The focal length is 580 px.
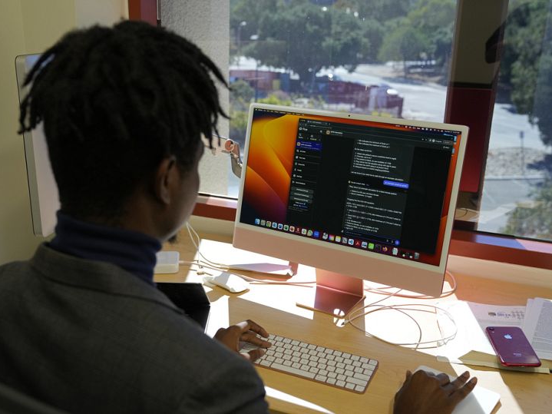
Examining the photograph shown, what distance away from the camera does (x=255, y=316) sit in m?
1.44

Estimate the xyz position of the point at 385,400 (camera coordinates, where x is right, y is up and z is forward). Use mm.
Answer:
(212, -374, 1127)

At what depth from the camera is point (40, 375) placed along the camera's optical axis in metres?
0.71

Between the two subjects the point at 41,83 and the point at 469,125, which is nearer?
the point at 41,83

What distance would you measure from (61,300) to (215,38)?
1.62 m

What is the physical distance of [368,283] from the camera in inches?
65.5

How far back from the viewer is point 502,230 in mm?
1929

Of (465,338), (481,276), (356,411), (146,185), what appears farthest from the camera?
(481,276)

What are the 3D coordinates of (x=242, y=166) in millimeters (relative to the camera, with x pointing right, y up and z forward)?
(-90, 110, 1579)

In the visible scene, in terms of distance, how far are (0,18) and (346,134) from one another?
118cm

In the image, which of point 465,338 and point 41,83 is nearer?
point 41,83

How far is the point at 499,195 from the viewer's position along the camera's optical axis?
1926 millimetres

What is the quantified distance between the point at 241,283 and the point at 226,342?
14.5 inches

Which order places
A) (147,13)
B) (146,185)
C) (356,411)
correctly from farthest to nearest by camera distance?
(147,13) > (356,411) > (146,185)

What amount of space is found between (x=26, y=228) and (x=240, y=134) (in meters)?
0.84

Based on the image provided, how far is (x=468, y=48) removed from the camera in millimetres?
1778

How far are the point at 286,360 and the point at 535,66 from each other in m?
1.21

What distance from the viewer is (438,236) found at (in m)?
1.35

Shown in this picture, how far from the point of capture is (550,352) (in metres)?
1.28

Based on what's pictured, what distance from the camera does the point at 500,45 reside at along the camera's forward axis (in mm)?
1763

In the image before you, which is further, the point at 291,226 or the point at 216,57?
the point at 216,57

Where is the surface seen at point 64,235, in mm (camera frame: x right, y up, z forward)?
(-286, -38, 787)

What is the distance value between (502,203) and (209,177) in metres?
1.06
